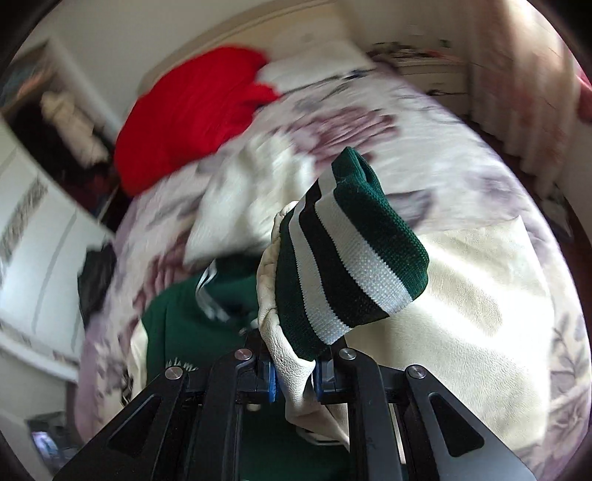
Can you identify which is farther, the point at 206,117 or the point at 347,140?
the point at 206,117

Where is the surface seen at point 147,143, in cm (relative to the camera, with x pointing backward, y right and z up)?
(-79.5, -65.6, 47.7)

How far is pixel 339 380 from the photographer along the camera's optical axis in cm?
6.8

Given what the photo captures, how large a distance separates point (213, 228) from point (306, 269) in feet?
1.32

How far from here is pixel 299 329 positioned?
0.07 metres

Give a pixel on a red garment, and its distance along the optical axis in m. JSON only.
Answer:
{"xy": [196, 111], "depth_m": 0.739}

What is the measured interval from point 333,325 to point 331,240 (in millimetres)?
26

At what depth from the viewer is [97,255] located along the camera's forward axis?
62.6 centimetres

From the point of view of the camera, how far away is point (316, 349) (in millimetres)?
72

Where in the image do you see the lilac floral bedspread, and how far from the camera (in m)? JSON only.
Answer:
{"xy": [463, 178], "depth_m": 0.362}

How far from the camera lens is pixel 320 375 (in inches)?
2.77

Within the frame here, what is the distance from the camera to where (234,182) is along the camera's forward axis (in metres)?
0.47

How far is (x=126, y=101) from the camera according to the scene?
1202mm

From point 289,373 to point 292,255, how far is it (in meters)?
0.04

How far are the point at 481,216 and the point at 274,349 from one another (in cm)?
42.9

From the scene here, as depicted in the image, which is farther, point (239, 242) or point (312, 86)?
point (312, 86)

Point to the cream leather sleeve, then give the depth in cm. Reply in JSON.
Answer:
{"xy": [287, 355], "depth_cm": 7.3}

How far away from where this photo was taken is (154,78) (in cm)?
103.5

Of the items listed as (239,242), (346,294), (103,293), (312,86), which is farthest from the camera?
(312,86)

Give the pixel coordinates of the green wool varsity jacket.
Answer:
(174, 326)

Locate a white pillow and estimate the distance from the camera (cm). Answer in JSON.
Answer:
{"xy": [315, 70], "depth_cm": 84.7}

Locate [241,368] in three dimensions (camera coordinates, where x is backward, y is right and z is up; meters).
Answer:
(-0.070, -0.018, -0.041)
